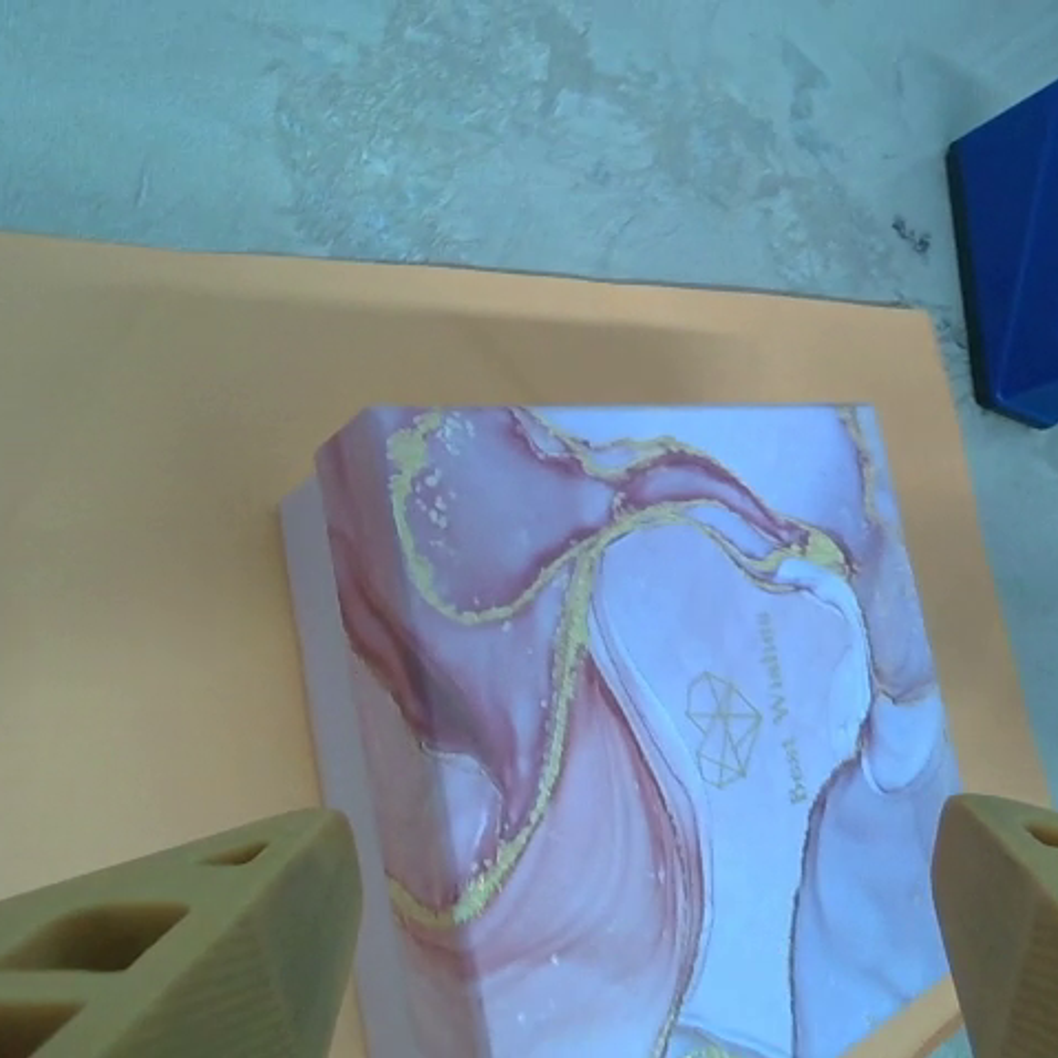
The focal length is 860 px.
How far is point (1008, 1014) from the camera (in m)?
0.08
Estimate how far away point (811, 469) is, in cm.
22.2
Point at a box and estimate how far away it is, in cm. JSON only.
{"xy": [641, 705], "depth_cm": 17.5}
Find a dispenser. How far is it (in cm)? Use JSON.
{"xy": [1050, 257], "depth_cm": 40.1}
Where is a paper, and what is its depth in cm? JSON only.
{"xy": [111, 553], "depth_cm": 18.4}
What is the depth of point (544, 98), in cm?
28.9
